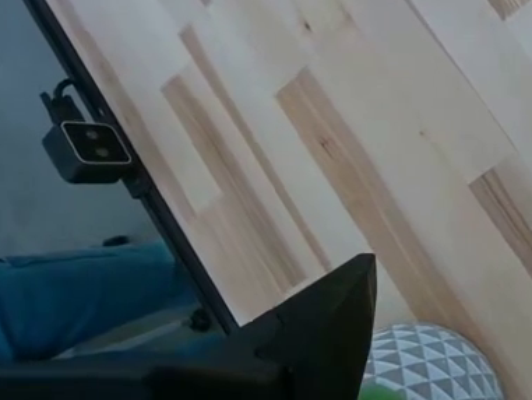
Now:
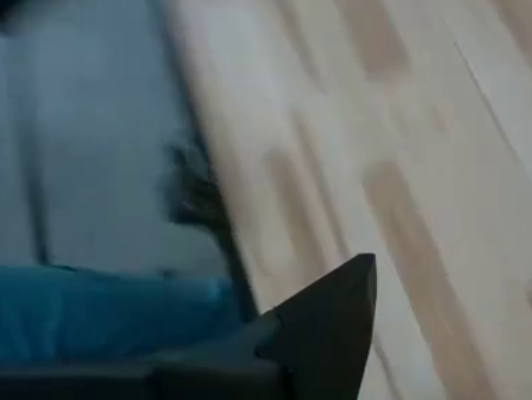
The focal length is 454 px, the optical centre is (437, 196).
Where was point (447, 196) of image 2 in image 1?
[371, 98]
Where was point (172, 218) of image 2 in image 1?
[73, 178]
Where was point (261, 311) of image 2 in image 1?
[199, 256]
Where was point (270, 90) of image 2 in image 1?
[150, 10]
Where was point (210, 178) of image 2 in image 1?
[107, 123]
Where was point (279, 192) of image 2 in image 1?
[189, 126]
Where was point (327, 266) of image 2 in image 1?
[258, 197]
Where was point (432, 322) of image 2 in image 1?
[378, 233]
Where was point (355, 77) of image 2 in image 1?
out of view
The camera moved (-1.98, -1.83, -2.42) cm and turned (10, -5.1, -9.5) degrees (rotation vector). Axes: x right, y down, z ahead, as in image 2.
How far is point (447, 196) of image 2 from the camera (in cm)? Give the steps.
In image 1: (371, 98)
Lens distortion: small
Corrected for the turn = (371, 98) rotated by (-10, 5.1, 9.5) degrees = (423, 173)
Shift in x = 423 - 447 = -24 px
Pixels from centre = 423 - 437 = -14 px
Depth = (focal length * move right - pixels from centre * move ahead) / shift = (454 * (-1.98) - (-14) * (-2.42)) / (-24) = (-898.92 - 33.88) / (-24) = -932.8 / (-24) = 38.9 cm
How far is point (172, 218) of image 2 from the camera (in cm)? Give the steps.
In image 1: (73, 178)
Lens distortion: too large to triangulate
Estimated depth ≈ 41.1 cm
